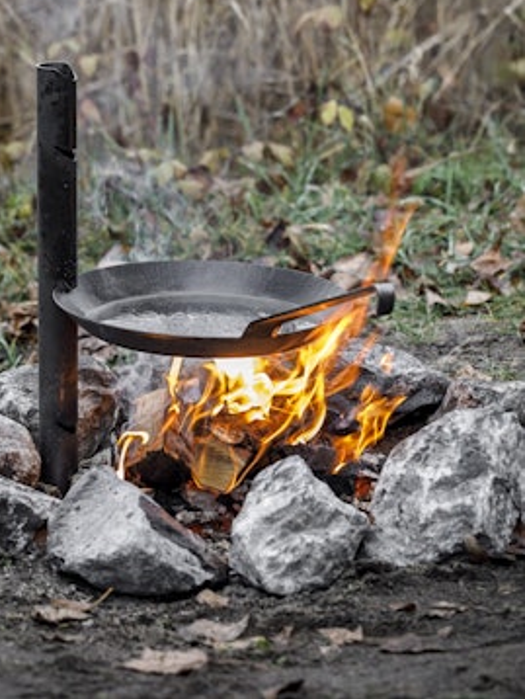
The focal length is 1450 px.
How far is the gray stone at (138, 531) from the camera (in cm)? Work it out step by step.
Edges: (76, 478), (219, 582)
Actual size ≈ 39.2 cm
Size in pixels = √((219 − 76)² + (582 − 478)²) = 177 px
Distance from the camera = focal length × actual size / size in pixels = 1450 × 39.2 / 177 = 321.1 cm
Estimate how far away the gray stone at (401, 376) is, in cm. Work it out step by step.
Edges: (342, 353), (437, 406)
Actual size ≈ 28.8 cm
Size in pixels = √((437 − 342)² + (406 − 353)²) = 109 px
Distance from the camera = focal length × actual size / size in pixels = 1450 × 28.8 / 109 = 383.1 cm
